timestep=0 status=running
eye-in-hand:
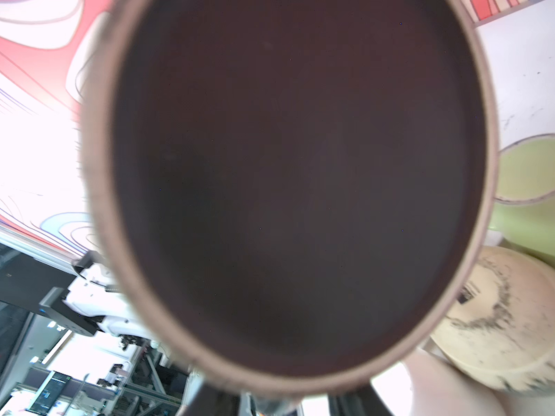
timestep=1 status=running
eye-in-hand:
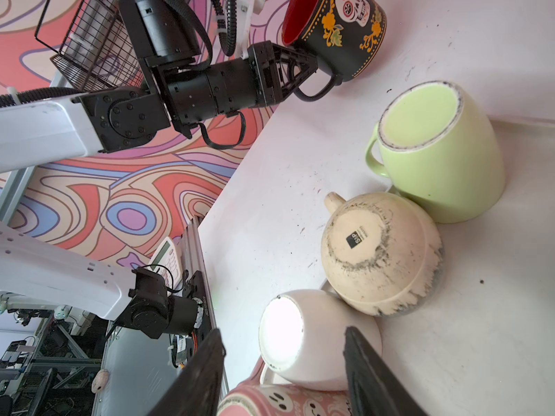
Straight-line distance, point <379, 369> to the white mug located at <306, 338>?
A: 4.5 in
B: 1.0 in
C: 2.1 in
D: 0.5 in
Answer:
A
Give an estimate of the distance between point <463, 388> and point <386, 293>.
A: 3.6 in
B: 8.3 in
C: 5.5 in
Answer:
A
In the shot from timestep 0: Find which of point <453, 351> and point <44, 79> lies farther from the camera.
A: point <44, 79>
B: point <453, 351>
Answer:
A
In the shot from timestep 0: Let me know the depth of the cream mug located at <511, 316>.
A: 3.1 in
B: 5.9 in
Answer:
B
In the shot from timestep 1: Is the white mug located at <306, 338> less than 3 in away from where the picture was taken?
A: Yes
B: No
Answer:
B
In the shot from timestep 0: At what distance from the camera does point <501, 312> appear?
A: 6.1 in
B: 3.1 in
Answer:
A
